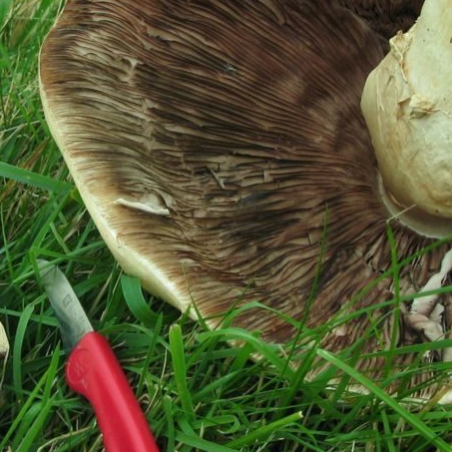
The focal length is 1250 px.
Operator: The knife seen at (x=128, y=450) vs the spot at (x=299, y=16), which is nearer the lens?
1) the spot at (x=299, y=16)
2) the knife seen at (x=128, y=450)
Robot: 2) the knife seen at (x=128, y=450)
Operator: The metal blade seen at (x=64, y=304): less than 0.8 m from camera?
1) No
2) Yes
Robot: 2) Yes
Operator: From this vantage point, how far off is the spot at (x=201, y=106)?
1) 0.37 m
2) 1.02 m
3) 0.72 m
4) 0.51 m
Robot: 4) 0.51 m
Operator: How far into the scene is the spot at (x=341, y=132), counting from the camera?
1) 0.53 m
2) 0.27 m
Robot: 1) 0.53 m
